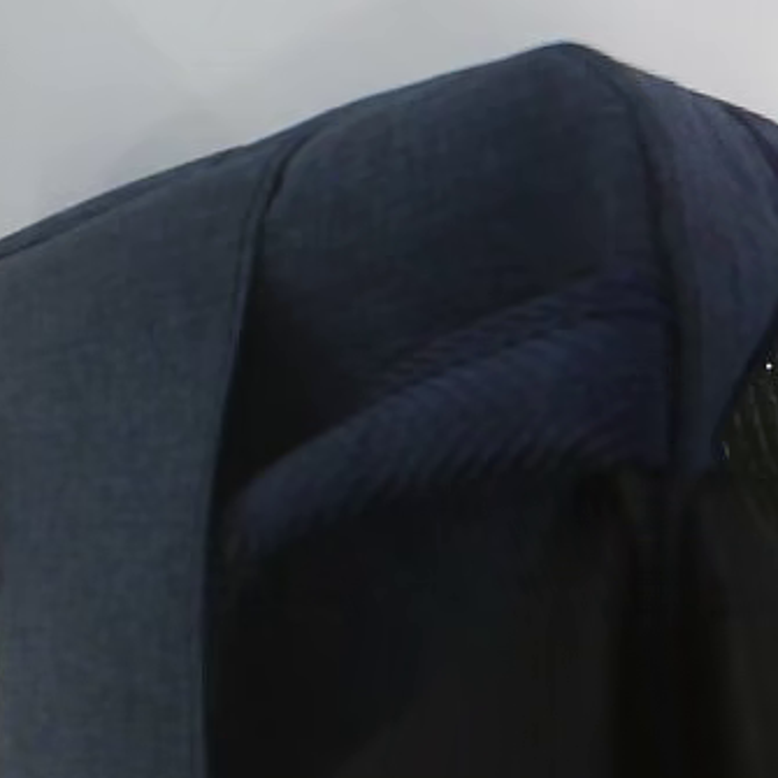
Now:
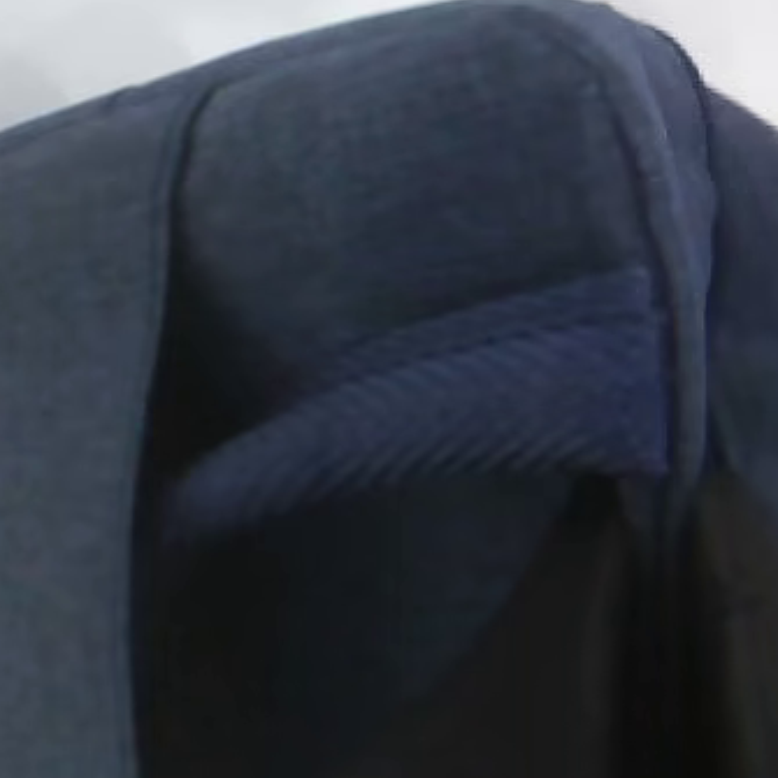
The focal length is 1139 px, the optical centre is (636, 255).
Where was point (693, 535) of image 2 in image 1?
on the gripper
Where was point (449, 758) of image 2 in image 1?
on the gripper
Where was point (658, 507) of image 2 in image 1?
on the gripper
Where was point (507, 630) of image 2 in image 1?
on the gripper
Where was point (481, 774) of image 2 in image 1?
on the gripper
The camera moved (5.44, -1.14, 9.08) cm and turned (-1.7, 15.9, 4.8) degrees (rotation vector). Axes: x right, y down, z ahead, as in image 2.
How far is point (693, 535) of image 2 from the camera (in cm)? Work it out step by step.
In image 1: it moves with the camera, so can't triangulate
Estimated depth ≈ 10.2 cm
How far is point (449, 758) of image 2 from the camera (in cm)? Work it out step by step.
In image 1: it moves with the camera, so can't triangulate
Estimated depth ≈ 6.9 cm
